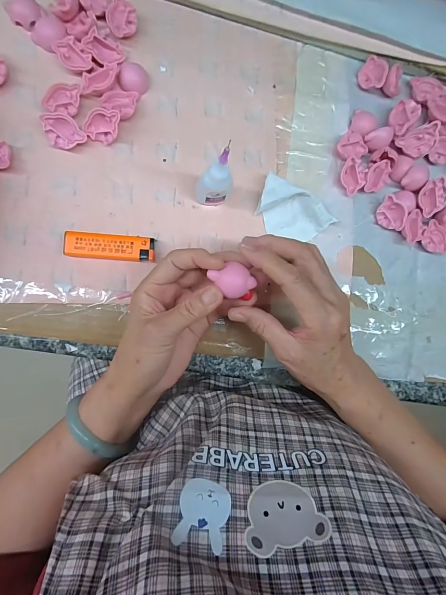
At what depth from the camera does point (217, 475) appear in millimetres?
208

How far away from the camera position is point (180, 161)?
31.2 centimetres

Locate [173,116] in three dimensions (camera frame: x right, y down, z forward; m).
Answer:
(-0.050, -0.183, 0.312)

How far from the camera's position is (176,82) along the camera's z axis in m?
0.313

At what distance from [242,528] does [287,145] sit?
0.337 meters

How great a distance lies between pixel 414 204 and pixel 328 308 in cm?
20.3

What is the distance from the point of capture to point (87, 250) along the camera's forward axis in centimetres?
28.6

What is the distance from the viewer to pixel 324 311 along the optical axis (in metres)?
0.220

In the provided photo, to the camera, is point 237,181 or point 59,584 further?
point 237,181

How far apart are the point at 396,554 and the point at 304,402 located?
0.145m

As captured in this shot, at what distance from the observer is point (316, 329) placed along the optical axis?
22.4cm

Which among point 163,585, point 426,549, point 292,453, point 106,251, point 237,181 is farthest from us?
point 237,181

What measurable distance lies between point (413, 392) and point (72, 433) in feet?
1.168

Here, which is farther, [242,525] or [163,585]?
[242,525]

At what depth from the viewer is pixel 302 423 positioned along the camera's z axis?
10.09 inches

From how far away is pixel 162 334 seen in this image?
234 millimetres

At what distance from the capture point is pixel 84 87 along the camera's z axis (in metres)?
0.287

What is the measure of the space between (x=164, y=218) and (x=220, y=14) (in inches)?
8.70

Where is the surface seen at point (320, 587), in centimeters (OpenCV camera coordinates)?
(5.2, 15.5, 16.5)

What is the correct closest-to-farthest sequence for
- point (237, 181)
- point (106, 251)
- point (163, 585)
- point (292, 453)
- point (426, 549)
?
1. point (163, 585)
2. point (426, 549)
3. point (292, 453)
4. point (106, 251)
5. point (237, 181)

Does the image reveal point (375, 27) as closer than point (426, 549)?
No

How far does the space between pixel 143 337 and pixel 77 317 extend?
0.096m

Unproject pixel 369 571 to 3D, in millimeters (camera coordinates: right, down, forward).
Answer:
(81, 152, 172)
